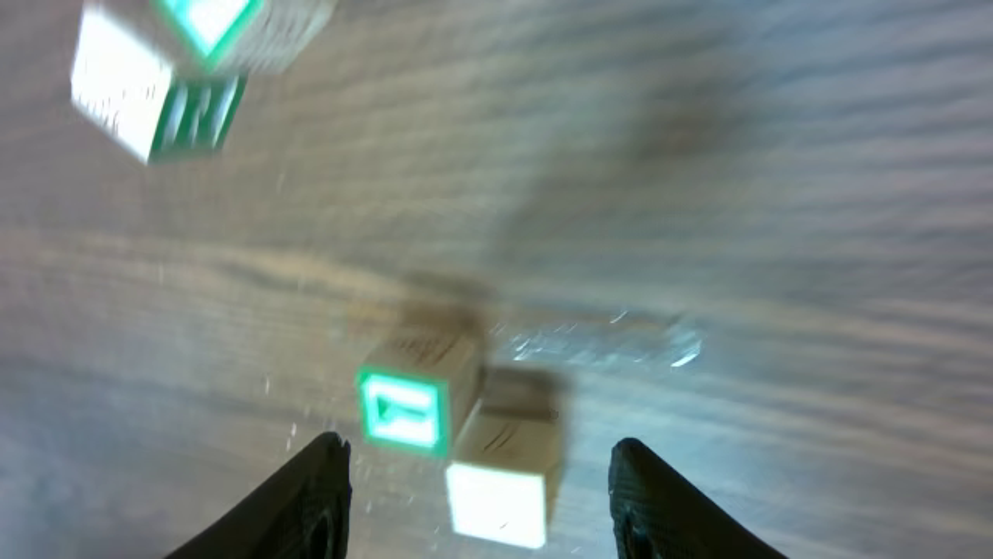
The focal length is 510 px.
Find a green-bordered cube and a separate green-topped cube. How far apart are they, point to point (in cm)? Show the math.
Green-bordered cube: pixel (419, 373), depth ~ 15.0 cm
Separate green-topped cube: pixel (242, 33), depth ~ 12.8 cm
Gap across the image ~ 10.1 cm
Depth gap = 15.0 - 12.8 = 2.2 cm
Total distance = sqrt(gap across the image**2 + depth gap**2) = sqrt(10.1**2 + 2.2**2) = 10.3 cm
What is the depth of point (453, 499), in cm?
16.4
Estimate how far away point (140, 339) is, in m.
0.229
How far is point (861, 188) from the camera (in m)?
0.123
